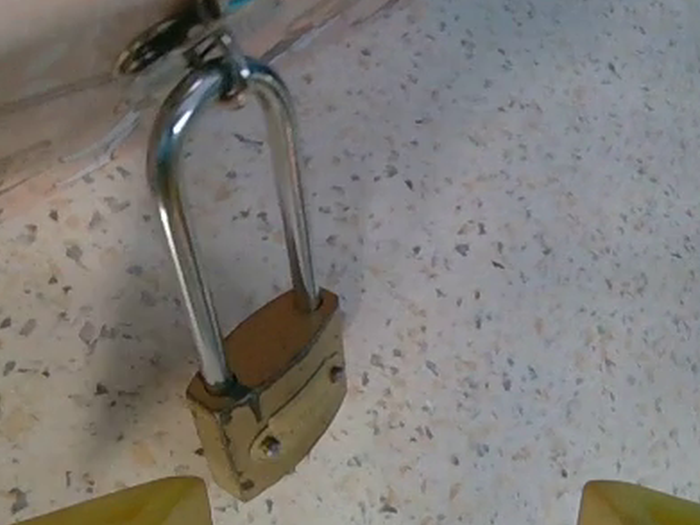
Seen from the camera, the padlock seen at (x=271, y=393) lies at a depth of eleven centimetres.
Depth-wise, of the table seen at (x=616, y=284) and the surface at (x=169, y=158), the nearer is the surface at (x=169, y=158).
The direct distance between the table seen at (x=616, y=284) and the padlock seen at (x=271, y=393) works out to thirteen centimetres.
Measured from the camera, the surface at (x=545, y=63) sits behind the surface at (x=521, y=500) by six centimetres.
Seen from the camera, the surface at (x=11, y=491) lies at a depth of eleven centimetres.
